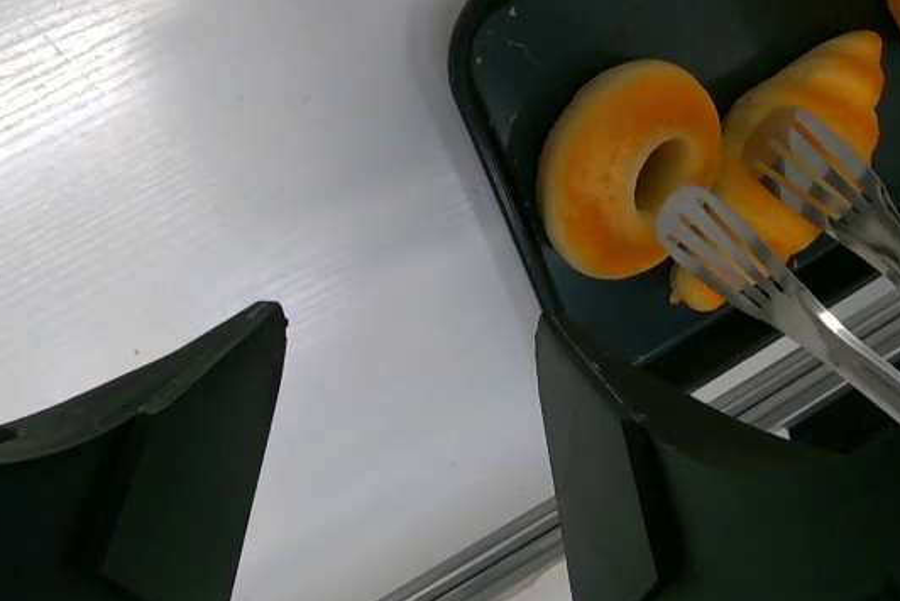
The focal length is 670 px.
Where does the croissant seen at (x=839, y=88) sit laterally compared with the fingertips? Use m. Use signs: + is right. 0.19
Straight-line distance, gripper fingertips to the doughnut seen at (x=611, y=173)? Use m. 0.16
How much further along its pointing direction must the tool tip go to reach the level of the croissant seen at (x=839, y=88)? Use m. 0.17
